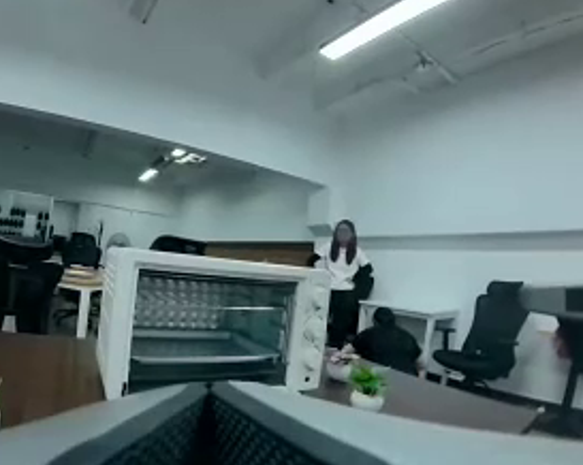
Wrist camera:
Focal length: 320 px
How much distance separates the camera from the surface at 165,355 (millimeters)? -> Approximately 551 millimeters.
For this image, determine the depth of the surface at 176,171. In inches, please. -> Approximately 175.3 inches.
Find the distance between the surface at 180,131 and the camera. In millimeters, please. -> Approximately 2881 millimeters.
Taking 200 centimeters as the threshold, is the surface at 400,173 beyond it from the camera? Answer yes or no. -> Yes.
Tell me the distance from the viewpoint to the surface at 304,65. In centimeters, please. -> Approximately 334.5 centimeters.
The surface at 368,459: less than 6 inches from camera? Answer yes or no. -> Yes.
